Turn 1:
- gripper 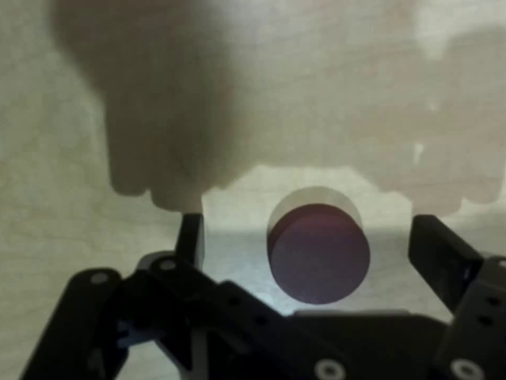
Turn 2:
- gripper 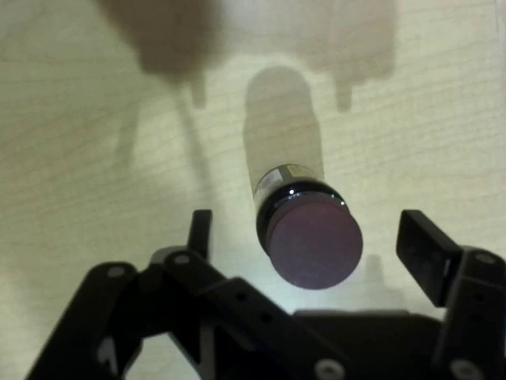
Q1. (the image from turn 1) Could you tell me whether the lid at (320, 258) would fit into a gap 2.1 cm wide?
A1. no

